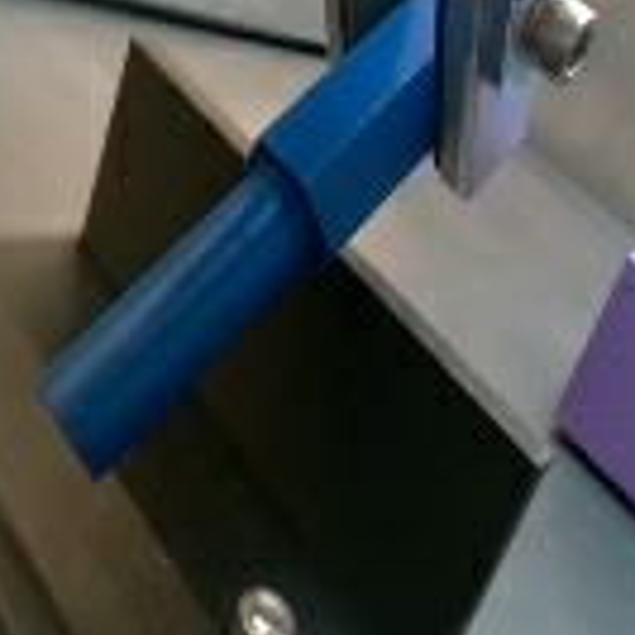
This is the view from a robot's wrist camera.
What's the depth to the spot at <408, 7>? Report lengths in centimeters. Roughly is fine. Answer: 14
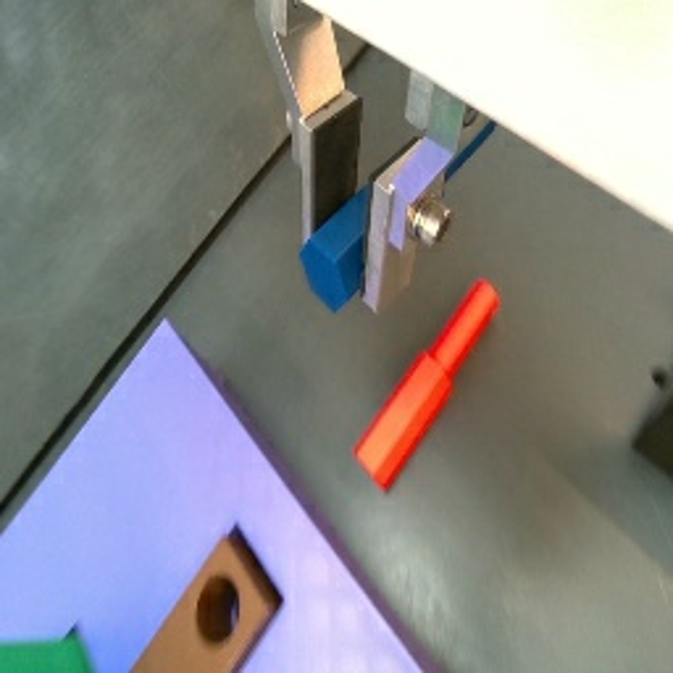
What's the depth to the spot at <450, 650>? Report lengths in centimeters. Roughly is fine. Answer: 19
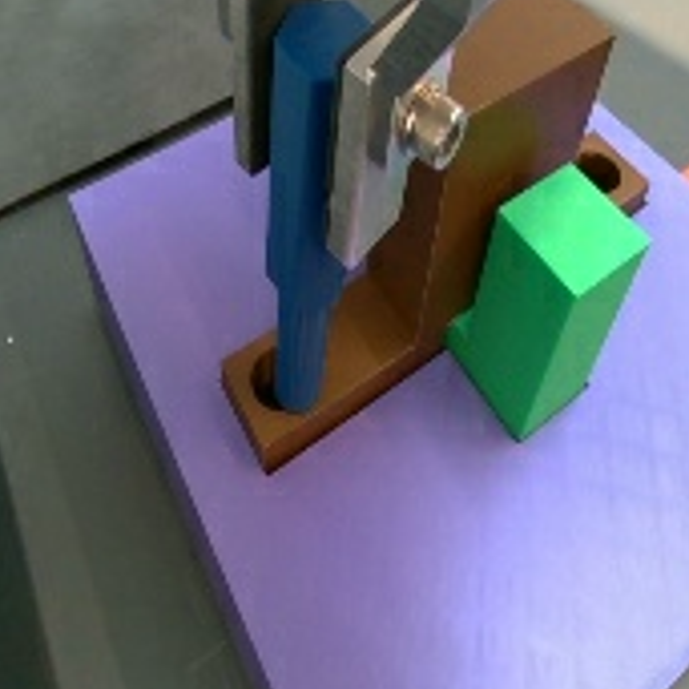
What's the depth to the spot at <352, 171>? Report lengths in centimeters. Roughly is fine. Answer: 12
